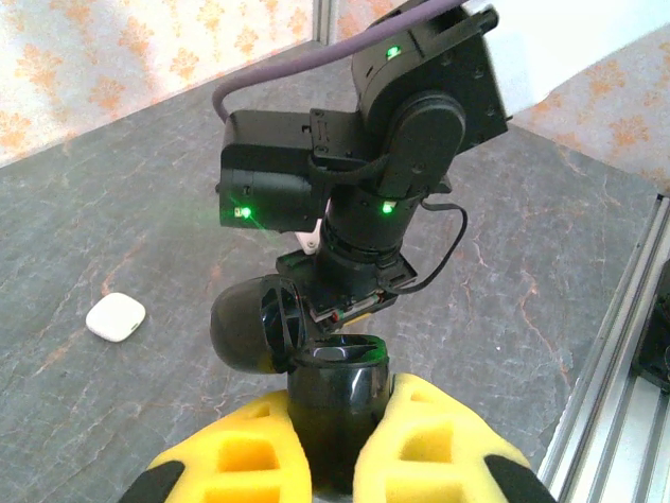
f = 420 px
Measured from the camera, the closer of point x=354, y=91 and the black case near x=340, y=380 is the black case near x=340, y=380.
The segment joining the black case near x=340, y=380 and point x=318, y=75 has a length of 79.2 centimetres.
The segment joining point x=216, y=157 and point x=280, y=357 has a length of 55.9 centimetres.
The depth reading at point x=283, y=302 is 8.9 centimetres.
